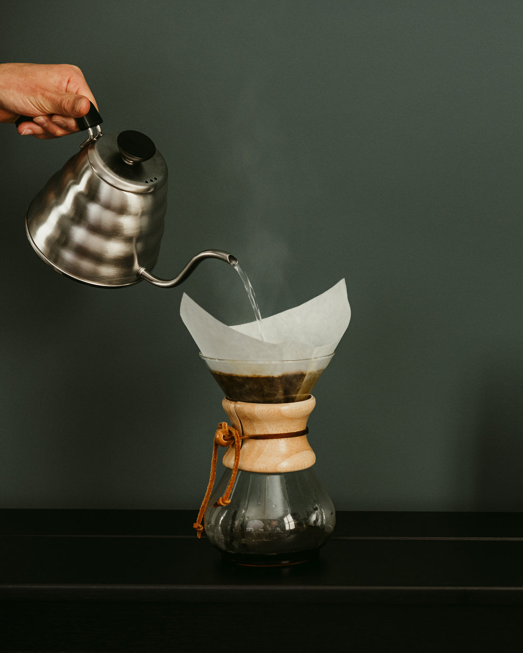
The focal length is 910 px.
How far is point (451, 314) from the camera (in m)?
1.16
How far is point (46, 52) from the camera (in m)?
1.15
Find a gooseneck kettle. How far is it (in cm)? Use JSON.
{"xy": [107, 211], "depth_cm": 90.9}
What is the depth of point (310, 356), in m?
0.91
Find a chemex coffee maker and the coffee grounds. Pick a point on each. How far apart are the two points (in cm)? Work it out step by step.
Chemex coffee maker: pixel (268, 430), depth ≈ 91.8 cm
Coffee grounds: pixel (268, 386), depth ≈ 90.8 cm
Gap in the image plane ≈ 4.5 cm
Depth gap = 91.8 − 90.8 = 1.0 cm
Total distance = √(gap in the image plane² + depth gap²) = √(4.5² + 1.0²) = 4.6 cm
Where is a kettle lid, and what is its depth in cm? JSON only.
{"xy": [128, 161], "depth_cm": 90.2}
